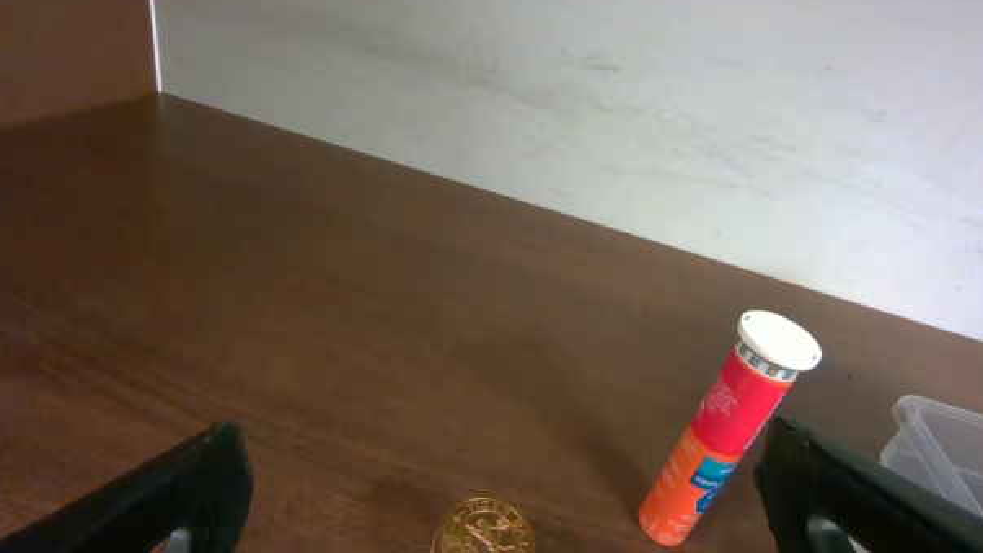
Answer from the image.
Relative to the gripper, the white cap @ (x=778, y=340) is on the right.
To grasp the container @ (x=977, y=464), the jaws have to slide right.
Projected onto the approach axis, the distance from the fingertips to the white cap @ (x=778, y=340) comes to 4.2 in.
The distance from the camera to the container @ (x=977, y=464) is 11.0 in.
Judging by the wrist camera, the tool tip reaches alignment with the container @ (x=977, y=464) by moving down.
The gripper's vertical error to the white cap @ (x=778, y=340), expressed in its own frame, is 2.0 in down.
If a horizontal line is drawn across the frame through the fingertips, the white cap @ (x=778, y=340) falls above it.
